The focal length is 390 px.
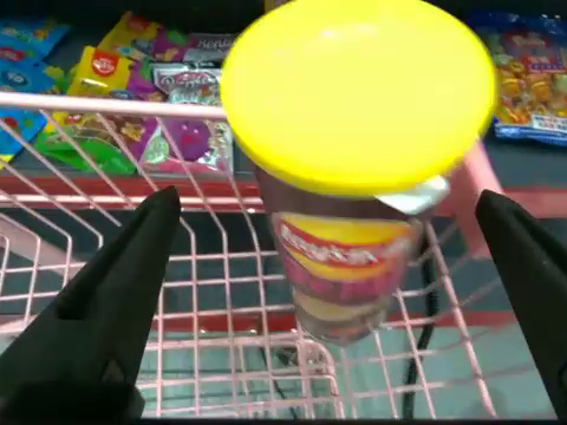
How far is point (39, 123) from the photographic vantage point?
0.464 metres

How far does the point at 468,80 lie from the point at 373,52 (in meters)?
0.026

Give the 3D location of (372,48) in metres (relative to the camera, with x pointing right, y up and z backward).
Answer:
(0.025, 0.044, -0.104)

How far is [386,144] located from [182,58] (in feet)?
1.676

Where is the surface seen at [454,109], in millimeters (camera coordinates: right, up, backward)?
(42, 25, -93)

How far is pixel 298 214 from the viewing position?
116 mm

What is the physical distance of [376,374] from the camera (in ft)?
2.850

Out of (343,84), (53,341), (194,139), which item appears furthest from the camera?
(194,139)

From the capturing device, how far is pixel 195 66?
505 millimetres

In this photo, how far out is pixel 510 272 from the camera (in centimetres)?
10.5

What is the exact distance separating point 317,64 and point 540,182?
0.473 metres

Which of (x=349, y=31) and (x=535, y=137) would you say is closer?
(x=349, y=31)

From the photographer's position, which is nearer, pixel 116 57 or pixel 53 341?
pixel 53 341

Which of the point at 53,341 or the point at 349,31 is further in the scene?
the point at 349,31

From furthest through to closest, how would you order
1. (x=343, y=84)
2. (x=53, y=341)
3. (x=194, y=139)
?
(x=194, y=139) > (x=343, y=84) > (x=53, y=341)

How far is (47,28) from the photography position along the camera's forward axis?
0.553 m

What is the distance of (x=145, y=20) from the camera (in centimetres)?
57.4

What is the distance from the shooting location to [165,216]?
0.122 metres

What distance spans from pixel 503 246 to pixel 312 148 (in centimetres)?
6.4

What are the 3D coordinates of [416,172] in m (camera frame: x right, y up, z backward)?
(0.032, 0.009, -0.089)

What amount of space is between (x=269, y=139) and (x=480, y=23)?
23.84 inches

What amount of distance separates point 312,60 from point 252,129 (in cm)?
2.6

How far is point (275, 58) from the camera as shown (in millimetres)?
107
